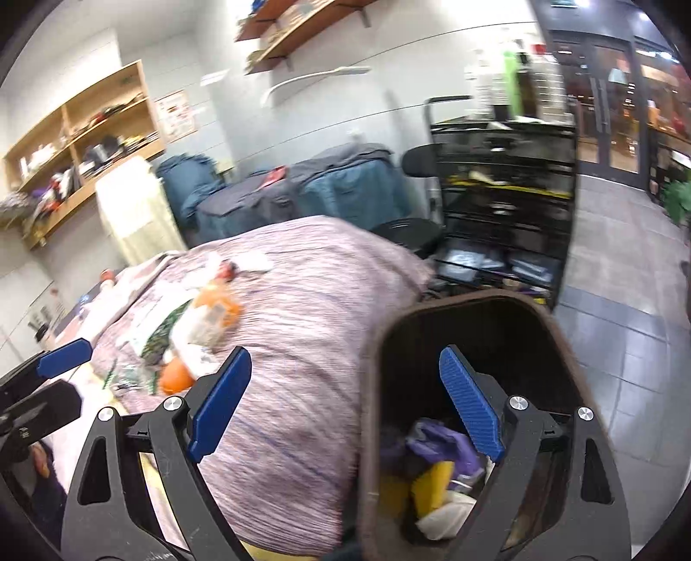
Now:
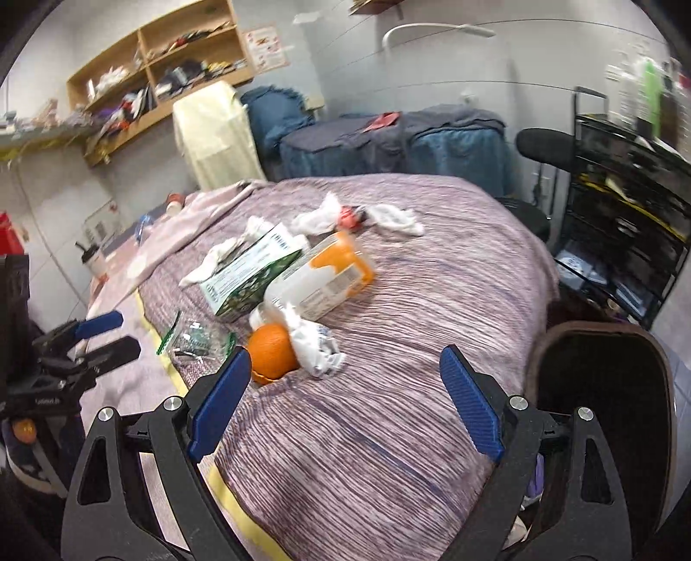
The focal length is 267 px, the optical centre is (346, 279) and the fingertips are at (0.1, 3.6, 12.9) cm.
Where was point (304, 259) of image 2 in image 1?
[189, 305]
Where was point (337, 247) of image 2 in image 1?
[207, 291]
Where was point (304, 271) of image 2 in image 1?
[189, 313]
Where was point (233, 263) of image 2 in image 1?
[148, 318]
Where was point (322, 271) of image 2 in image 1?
[199, 310]
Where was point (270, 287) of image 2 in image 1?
[172, 330]
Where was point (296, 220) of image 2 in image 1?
[188, 279]
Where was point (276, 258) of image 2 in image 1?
[174, 308]
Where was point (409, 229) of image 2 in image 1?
[262, 267]
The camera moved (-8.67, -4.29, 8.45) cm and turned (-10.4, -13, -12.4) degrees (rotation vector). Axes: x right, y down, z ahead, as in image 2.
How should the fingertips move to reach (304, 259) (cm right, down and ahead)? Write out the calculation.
Match in image 1: (189, 305)
Lens distortion: too large to triangulate
Depth by eye: about 25.5 cm
Right of the camera = (x - centre x) * depth / focal length = (304 - 346) * 25.5 / 267 = -4.0 cm
Down from the camera = (y - centre y) * depth / focal length = (259 - 279) * 25.5 / 267 = -1.9 cm
Offset = (right, down, depth) - fingertips = (-4.0, -1.9, 25.5) - (0.1, 3.6, 12.9) = (-4.1, -5.5, 12.6) cm
Would the fingertips close on that exact spot? no
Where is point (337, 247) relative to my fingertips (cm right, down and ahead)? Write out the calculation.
Match in image 1: (207, 291)
Lens distortion: too large to triangulate
Depth by eye: about 24.0 cm
Right of the camera = (x - centre x) * depth / focal length = (337 - 346) * 24.0 / 267 = -0.8 cm
Down from the camera = (y - centre y) * depth / focal length = (247 - 279) * 24.0 / 267 = -2.9 cm
Offset = (right, down, depth) - fingertips = (-0.8, -2.9, 24.0) - (0.1, 3.6, 12.9) = (-0.9, -6.5, 11.1) cm
Would the fingertips close on that exact spot? no
